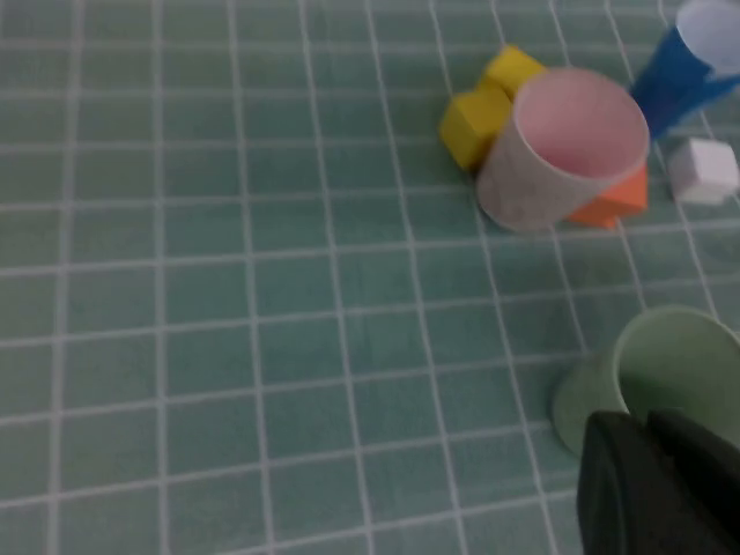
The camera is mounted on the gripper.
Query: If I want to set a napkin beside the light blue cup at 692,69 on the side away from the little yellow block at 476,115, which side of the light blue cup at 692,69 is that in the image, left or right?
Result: Right
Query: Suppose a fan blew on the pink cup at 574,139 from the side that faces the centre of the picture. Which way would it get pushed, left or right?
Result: Right
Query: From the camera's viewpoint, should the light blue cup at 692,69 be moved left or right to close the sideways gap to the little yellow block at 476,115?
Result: Left
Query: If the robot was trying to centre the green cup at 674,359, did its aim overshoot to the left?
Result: Yes
